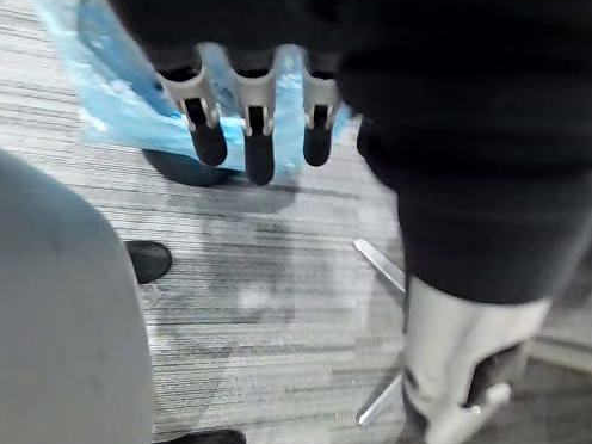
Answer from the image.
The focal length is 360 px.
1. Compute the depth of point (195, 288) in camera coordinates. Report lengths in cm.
55.5 centimetres.
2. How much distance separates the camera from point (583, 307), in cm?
77.5 centimetres from the camera.
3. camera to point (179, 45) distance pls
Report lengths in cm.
8.2 centimetres or so.
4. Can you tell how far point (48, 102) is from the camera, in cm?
That's 53.0 centimetres.
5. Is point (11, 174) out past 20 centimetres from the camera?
No
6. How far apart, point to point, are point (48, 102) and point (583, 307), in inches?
They're about 42.2 inches apart.
